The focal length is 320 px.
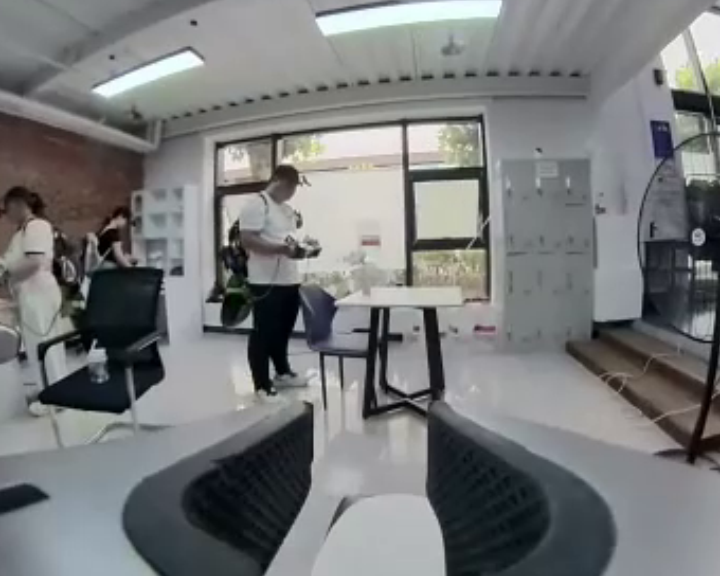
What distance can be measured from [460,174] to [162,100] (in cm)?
437.5

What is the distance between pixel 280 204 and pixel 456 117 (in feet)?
9.946

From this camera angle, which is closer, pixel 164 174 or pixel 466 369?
pixel 466 369

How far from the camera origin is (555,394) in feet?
8.013

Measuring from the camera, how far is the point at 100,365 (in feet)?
5.374

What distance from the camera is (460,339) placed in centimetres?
373.9

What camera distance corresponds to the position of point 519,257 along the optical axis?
3.369 m

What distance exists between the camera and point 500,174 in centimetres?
327.8

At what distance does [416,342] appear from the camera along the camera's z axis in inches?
153.14

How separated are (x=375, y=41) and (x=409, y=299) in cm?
271.7

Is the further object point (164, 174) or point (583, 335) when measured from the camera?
point (164, 174)

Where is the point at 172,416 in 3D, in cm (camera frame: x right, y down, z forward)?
(-144.3, 102.2, 227.2)

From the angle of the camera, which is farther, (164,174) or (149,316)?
(164,174)

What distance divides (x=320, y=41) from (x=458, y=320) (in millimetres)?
3488

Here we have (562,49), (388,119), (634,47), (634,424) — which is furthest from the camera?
(388,119)

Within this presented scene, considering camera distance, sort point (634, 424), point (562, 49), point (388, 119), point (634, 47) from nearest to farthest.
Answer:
point (634, 424) → point (634, 47) → point (562, 49) → point (388, 119)

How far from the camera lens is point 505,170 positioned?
10.703 feet

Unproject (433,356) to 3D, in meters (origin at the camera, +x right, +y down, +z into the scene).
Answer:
(0.523, 0.503, 2.293)

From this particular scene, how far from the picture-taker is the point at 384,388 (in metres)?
2.752

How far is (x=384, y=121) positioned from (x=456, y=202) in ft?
5.139

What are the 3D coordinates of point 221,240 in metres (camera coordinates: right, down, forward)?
(-2.270, -0.739, 4.987)

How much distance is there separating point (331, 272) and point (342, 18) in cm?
331.6

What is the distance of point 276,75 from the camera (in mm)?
3363
